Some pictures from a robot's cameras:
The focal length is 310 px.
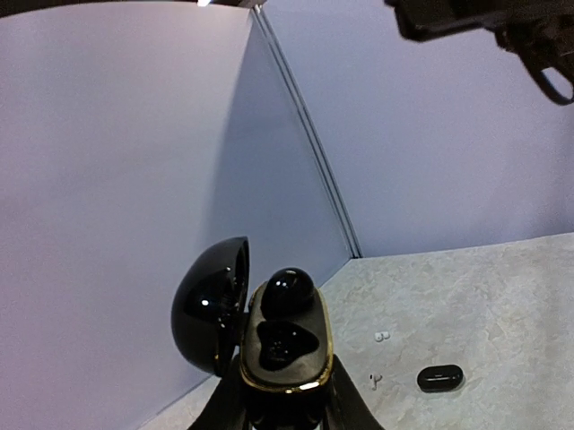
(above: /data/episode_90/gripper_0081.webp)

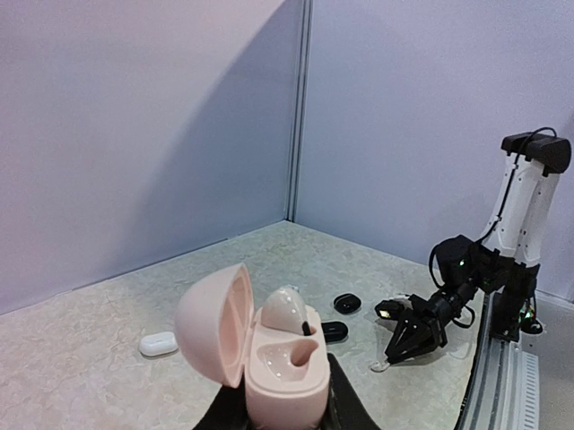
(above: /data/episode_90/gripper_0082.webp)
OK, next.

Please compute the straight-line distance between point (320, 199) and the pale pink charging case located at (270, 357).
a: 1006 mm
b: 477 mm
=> a
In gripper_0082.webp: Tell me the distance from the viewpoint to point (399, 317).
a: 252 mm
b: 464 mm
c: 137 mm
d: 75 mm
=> b
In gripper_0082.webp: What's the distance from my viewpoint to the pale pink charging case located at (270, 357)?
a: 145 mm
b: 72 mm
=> b
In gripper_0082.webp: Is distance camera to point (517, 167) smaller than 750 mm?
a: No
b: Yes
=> b
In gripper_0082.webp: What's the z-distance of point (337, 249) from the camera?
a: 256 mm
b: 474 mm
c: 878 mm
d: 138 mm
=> c
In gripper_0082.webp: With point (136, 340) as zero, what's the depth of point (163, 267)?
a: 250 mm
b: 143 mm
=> a
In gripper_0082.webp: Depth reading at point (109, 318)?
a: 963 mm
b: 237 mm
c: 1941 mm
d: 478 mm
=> d
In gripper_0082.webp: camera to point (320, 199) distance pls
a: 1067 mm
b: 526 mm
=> a
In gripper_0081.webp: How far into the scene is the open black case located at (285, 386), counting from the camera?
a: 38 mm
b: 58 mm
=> b
